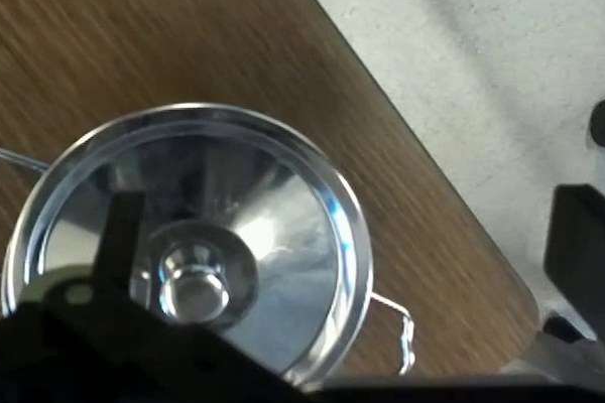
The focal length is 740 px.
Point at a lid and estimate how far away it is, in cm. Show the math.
Position in the image: (251, 261)
Opposite edges: (35, 188), (371, 271)
Apparent span = √((371 - 35)² + (271 - 188)²) = 346 px
True span ≈ 9.8 cm
Depth = focal length × true span / apparent span = 740 × 9.8 / 346 = 21.0 cm
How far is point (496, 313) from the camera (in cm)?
25.3
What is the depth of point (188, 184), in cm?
20.8
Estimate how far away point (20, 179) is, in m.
0.227
